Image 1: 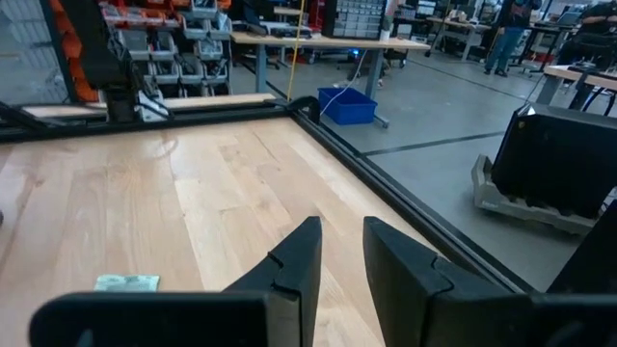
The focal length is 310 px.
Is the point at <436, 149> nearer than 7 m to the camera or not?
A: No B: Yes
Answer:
B
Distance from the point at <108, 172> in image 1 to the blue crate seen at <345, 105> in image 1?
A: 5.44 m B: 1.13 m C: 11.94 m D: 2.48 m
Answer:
D
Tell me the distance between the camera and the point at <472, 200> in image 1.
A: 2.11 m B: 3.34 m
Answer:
A
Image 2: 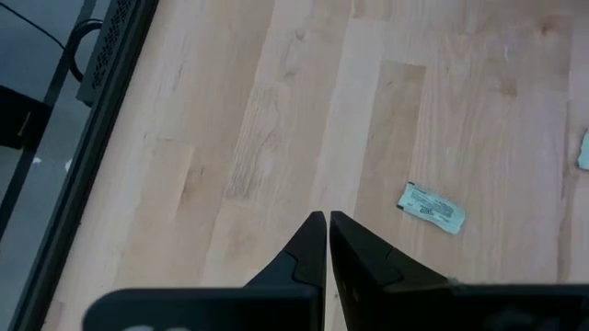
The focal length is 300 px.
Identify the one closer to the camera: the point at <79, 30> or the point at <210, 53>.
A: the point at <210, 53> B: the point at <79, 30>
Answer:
A
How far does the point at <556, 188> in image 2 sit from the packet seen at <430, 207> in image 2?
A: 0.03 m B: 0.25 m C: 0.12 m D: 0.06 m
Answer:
C
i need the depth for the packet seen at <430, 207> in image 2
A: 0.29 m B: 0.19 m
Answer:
A
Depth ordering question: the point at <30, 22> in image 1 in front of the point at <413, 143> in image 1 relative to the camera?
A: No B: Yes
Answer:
B
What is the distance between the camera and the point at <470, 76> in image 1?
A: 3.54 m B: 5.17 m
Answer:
B
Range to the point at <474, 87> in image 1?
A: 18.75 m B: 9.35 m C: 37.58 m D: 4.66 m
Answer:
D
